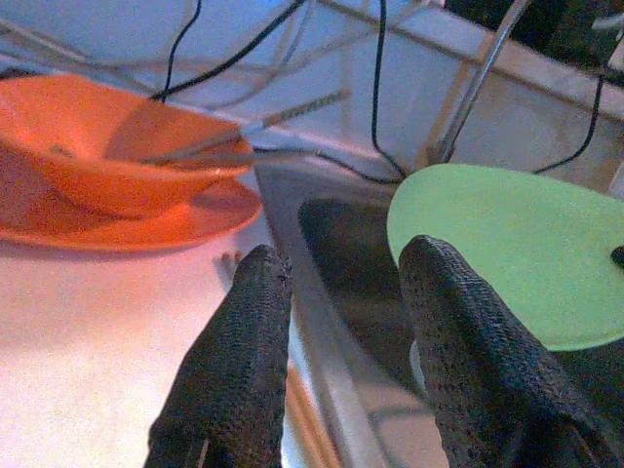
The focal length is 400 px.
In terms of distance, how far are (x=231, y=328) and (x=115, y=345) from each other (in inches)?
5.91

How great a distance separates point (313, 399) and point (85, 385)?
4.10 inches

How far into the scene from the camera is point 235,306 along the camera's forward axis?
0.242 ft

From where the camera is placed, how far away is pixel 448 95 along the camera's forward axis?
54.9cm

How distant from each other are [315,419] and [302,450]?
0.057 ft

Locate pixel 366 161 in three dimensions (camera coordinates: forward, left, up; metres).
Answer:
(0.577, -0.074, 0.110)

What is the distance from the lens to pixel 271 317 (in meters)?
0.07

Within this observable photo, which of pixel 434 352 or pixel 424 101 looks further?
pixel 424 101

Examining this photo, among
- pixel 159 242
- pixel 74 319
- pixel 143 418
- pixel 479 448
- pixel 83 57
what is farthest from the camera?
pixel 83 57

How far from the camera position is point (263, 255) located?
9.3 centimetres

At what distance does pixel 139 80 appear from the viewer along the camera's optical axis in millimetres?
449

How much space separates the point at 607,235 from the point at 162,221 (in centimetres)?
37.2

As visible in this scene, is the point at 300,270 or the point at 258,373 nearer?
the point at 258,373

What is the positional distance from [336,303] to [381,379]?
70 mm

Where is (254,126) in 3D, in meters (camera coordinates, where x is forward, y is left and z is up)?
(0.352, 0.055, 0.099)

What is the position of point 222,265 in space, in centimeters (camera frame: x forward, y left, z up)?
(27.9, 6.6, -2.1)

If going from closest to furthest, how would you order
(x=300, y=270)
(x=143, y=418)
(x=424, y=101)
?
(x=143, y=418) < (x=300, y=270) < (x=424, y=101)

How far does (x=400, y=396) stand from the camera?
222 millimetres

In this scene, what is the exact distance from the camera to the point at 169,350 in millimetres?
197

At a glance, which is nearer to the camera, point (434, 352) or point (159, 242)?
point (434, 352)

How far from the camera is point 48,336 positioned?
0.593 feet

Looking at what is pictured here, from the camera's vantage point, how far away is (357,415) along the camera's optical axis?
19.8 cm
